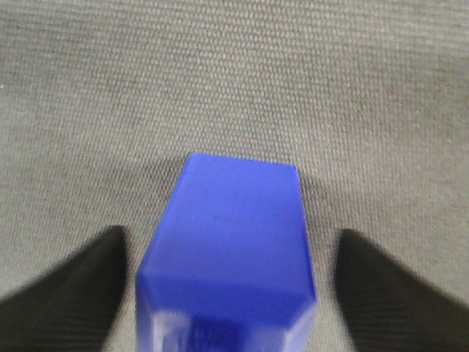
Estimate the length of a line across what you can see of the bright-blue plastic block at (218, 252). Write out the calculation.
Real size: about 4.4 cm
Endpoints: (146, 252), (308, 252)
Size in the image = 308 - 146 = 162 px
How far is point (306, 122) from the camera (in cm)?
14.3
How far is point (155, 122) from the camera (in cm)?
15.1
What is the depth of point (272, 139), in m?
0.15
